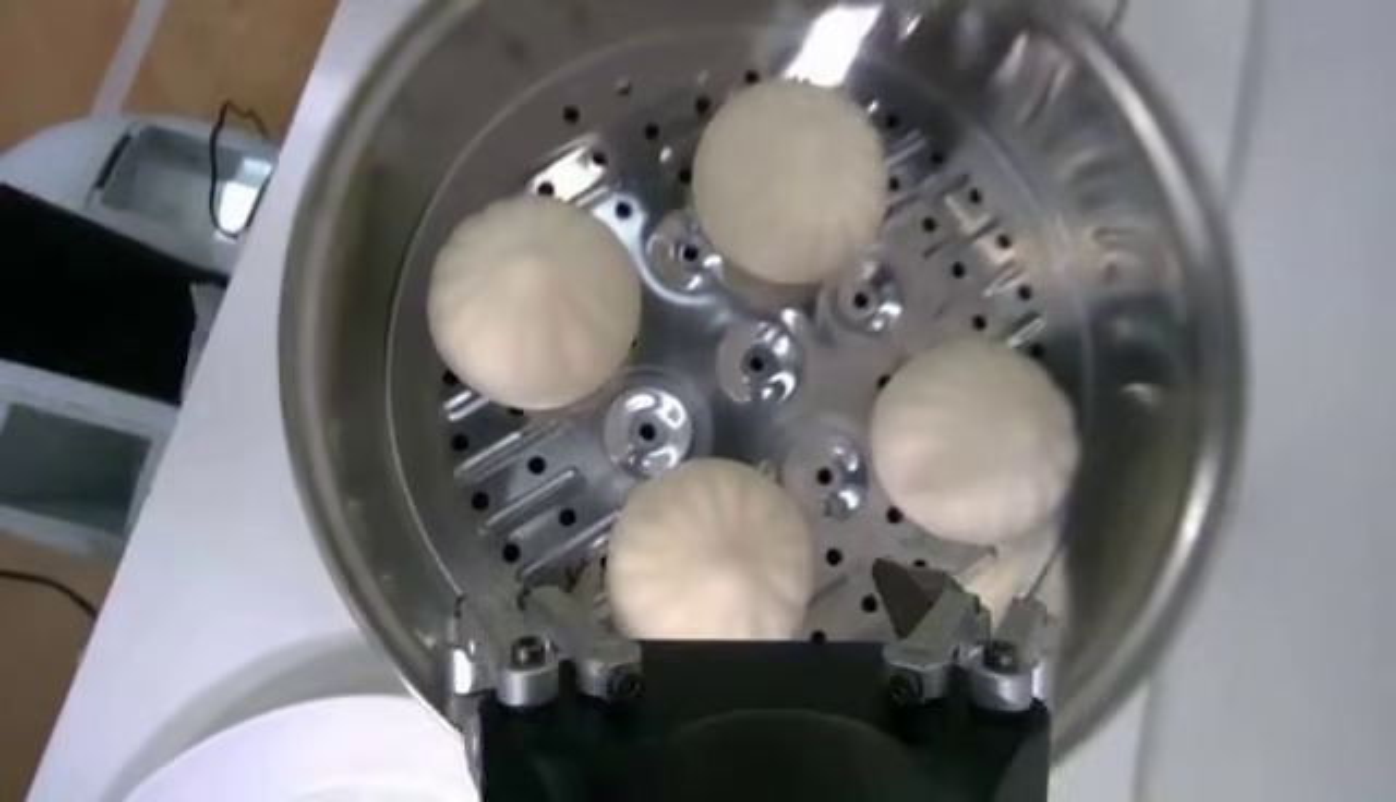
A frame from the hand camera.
the steamed bun at pixel 535,282 aperture needed - 0.073 meters
the steamed bun at pixel 535,282 depth from viewpoint - 0.240 meters
